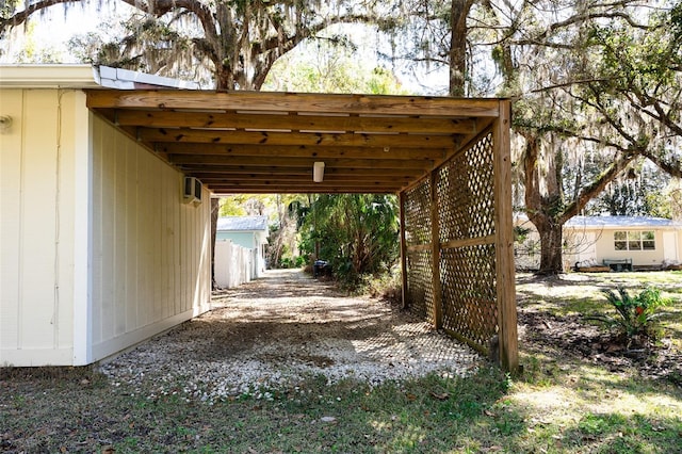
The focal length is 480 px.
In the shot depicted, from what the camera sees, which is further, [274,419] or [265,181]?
[265,181]

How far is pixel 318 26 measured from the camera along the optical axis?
9.98 metres

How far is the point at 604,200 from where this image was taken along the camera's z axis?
3111 centimetres

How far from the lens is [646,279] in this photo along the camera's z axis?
1316 cm

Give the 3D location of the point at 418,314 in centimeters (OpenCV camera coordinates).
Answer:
(129, 147, 805)

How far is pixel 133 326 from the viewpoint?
5.33 meters

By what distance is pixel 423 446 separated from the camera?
2797 mm

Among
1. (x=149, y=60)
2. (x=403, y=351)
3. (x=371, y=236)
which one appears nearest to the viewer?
(x=403, y=351)

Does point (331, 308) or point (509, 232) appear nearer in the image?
point (509, 232)

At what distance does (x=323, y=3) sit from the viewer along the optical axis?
9188mm

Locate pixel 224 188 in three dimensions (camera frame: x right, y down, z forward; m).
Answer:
(-2.18, -0.73, 8.99)

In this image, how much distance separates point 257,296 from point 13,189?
8.16 m

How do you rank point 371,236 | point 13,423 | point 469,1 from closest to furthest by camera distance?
point 13,423
point 469,1
point 371,236

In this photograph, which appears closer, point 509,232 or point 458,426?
point 458,426

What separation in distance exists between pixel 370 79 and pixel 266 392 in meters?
11.3

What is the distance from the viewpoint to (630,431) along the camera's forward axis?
2973 mm

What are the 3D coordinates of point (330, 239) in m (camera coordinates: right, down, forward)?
(-0.31, 0.37, 14.53)

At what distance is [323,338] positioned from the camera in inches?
240

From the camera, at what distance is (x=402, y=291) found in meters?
9.12

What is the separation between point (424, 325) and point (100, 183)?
15.5ft

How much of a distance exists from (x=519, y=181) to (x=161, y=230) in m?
10.0

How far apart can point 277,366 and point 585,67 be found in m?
6.46

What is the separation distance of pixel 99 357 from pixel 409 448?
308 cm
